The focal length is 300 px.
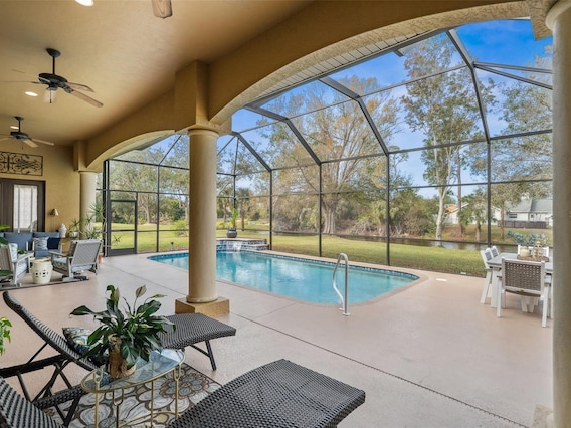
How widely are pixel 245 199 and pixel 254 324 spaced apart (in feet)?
32.4

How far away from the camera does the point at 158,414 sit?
218 cm

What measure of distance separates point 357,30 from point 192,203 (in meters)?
2.87

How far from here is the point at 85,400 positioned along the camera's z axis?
234 centimetres

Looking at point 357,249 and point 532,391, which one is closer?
point 532,391

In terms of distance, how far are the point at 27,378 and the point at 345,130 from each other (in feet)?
32.3

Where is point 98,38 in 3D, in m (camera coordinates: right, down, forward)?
(-2.15, -2.01, 3.48)

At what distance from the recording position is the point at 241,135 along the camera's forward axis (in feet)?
36.5

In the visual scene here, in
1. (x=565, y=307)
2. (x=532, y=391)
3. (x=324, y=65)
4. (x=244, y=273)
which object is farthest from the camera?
(x=244, y=273)

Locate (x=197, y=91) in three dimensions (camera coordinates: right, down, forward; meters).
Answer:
(-1.16, -1.61, 4.00)

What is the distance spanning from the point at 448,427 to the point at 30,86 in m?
6.95

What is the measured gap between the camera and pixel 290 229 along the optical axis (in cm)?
1245

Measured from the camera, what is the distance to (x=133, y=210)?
1078cm

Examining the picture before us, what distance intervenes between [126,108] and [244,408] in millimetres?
5980

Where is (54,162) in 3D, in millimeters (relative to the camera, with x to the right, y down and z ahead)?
(-7113, -1599, 9328)

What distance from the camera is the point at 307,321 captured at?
4.17 metres

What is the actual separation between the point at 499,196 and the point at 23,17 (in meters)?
9.06

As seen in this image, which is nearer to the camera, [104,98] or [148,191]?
[104,98]

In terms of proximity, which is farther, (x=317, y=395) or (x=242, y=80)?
(x=242, y=80)

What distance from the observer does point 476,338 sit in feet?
11.9

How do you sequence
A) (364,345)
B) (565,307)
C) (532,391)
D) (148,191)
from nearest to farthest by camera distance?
1. (565,307)
2. (532,391)
3. (364,345)
4. (148,191)

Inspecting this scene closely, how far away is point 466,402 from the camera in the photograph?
2363 millimetres

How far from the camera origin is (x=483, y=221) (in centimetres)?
806
